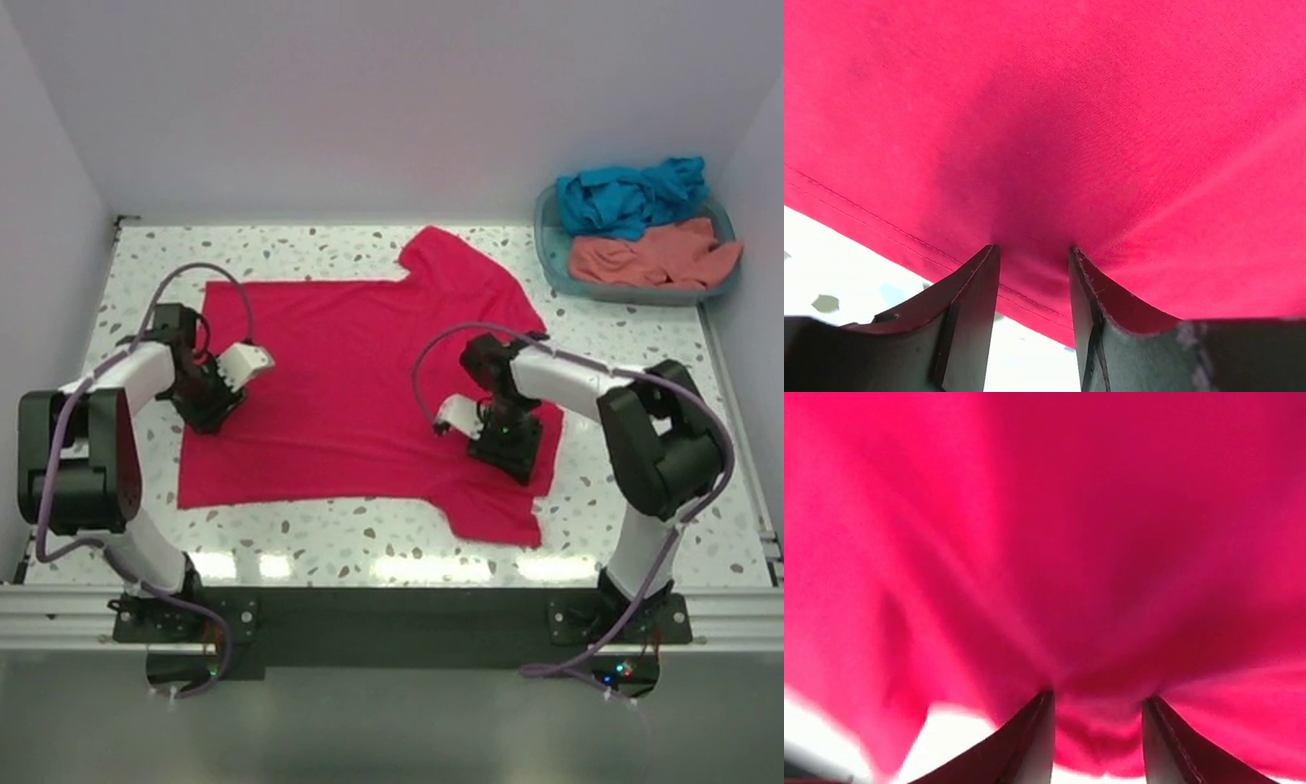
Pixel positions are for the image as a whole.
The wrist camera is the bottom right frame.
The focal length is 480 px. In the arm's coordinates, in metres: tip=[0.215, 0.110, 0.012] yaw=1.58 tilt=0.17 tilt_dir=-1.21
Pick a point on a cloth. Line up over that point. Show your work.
Cloth: pixel (1128, 501)
Spot straight below the gripper: (1096, 699)
Error right in the image ≈ 0.006 m
Error up in the image ≈ 0.065 m
Image right, in the arm's axes = (cos(yaw), sin(yaw)) = (cos(1.58), sin(1.58)) = (-0.009, 1.000)
Image up, in the arm's axes = (-sin(yaw), cos(yaw)) = (-1.000, -0.009)
Move = error right * image right + error up * image up = 0.006 * (-0.009, 1.000) + 0.065 * (-1.000, -0.009) = (-0.065, 0.005) m
Goal = tip + move = (0.215, 0.110) + (-0.065, 0.005) = (0.150, 0.115) m
Length of the move = sqrt((-0.065)^2 + 0.005^2) = 0.065 m
Already lined up (within 0.02 m)? 0.065 >= 0.02, so no
